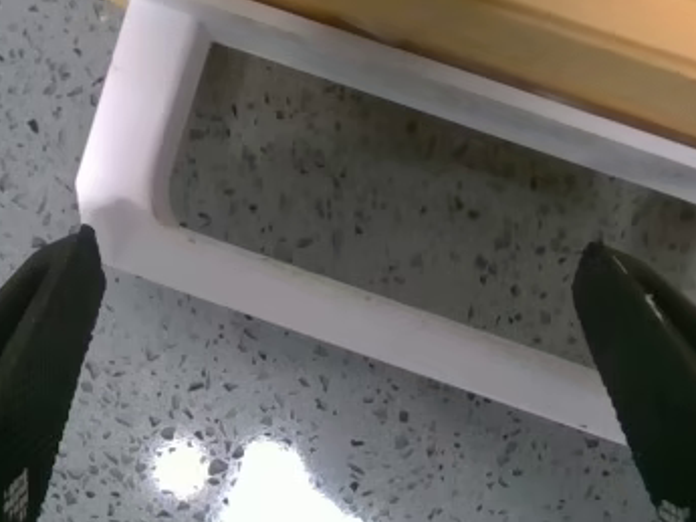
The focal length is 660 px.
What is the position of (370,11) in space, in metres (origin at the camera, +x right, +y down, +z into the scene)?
(0.003, -0.040, 0.109)

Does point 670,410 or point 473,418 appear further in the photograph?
point 473,418

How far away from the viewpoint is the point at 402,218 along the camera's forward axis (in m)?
0.174

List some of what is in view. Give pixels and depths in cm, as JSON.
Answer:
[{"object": "handle", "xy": [414, 331], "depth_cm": 13.2}]

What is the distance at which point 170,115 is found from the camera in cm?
12.9

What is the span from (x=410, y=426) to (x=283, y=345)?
1.59 inches

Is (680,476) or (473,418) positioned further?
(473,418)

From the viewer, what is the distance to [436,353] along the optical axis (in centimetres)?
13.2

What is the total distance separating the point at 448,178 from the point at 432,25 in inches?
2.76

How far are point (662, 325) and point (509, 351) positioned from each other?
0.036m

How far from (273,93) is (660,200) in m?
0.103

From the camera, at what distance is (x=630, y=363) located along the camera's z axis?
0.360 feet

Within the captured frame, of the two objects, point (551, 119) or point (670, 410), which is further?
point (551, 119)

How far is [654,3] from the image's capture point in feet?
0.313

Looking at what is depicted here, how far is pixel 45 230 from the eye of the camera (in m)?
0.171

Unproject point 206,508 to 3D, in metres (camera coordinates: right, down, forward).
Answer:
(-0.039, 0.068, 0.175)

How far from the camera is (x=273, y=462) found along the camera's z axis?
175mm

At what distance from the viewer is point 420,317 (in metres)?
0.133
